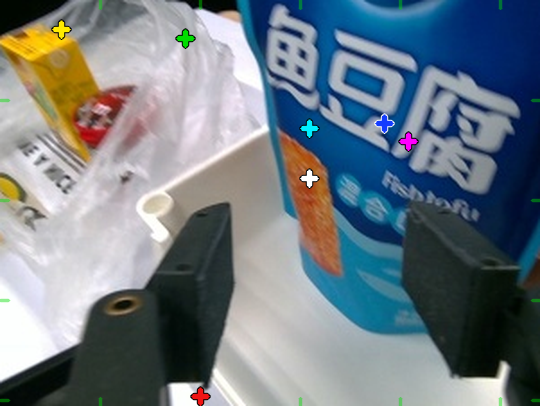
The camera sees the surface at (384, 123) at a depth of 14.7 cm.
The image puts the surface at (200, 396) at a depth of 22.0 cm.
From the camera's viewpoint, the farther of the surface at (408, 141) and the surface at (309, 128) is the surface at (309, 128).
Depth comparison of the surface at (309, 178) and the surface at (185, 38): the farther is the surface at (185, 38).
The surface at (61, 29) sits 39.9 cm from the camera.
